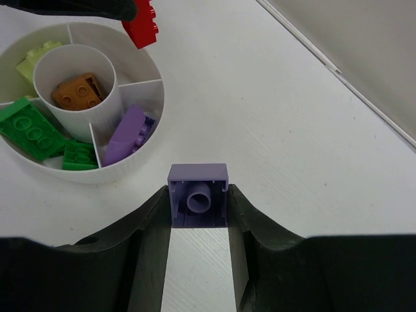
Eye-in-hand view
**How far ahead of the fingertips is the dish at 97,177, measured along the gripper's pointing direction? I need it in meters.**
About 0.059 meters

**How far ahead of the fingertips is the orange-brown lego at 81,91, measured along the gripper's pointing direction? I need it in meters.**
About 0.117 meters

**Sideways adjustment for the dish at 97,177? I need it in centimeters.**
9.8 centimeters left

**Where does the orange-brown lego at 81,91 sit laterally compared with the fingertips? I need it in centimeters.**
11.2 centimeters left

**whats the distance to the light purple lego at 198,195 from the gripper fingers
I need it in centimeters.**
About 1.1 centimeters

